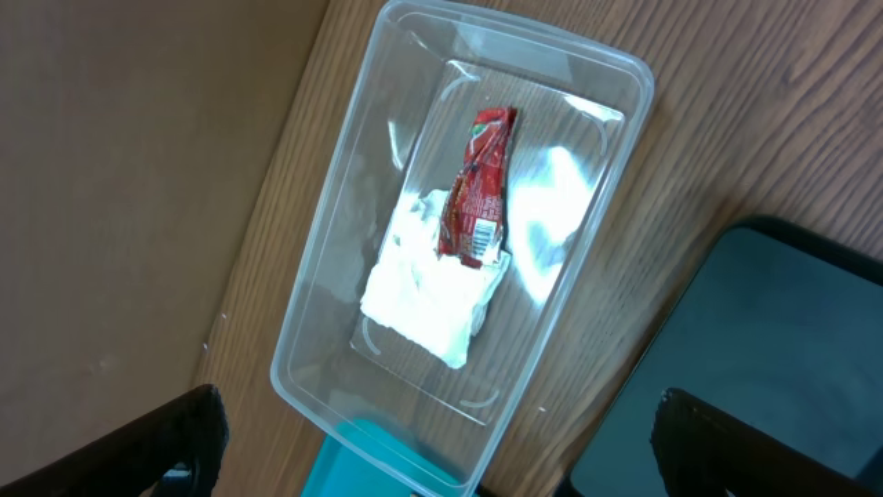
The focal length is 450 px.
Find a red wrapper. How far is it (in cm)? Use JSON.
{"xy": [480, 187], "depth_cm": 35.0}
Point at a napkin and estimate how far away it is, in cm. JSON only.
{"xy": [429, 289], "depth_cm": 38.6}
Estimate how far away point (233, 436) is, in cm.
53.2
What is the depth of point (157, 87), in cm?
33.5
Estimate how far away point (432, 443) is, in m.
0.43
